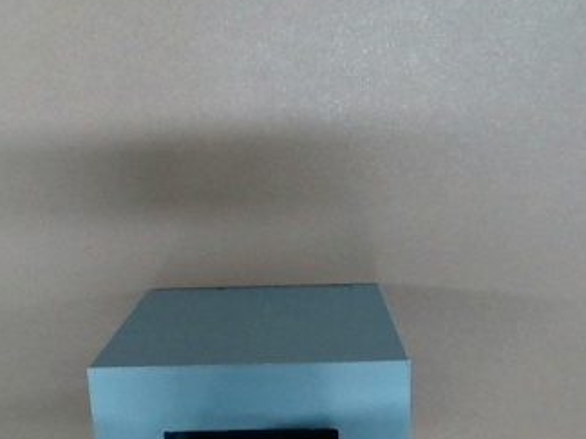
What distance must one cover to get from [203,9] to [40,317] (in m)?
0.133

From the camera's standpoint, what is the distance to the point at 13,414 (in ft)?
0.913

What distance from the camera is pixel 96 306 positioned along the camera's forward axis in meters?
0.271

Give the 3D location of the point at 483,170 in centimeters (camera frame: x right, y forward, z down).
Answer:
(7.1, 26.1, -1.8)

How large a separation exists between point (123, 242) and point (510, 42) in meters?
0.161

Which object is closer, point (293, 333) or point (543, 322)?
point (293, 333)

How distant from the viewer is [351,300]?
248mm

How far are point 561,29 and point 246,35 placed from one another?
113mm

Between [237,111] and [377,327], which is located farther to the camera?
[237,111]

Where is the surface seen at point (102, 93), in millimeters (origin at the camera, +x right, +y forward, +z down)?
(-70, 258, -46)

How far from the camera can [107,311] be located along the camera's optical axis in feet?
0.890

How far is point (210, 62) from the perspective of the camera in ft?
0.840

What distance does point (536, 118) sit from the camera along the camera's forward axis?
25.8 centimetres

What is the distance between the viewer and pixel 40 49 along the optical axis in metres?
0.256

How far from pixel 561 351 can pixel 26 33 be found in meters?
0.236

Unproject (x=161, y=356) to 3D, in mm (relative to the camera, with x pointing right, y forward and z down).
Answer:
(-38, 198, 40)

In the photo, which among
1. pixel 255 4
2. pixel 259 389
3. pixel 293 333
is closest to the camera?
pixel 259 389

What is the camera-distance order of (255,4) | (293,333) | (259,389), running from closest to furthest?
(259,389) → (293,333) → (255,4)

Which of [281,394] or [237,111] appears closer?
[281,394]

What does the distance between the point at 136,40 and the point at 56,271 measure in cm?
9.3

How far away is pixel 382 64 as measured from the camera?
0.256 metres

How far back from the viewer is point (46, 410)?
0.278 metres

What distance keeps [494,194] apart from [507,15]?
0.064 m
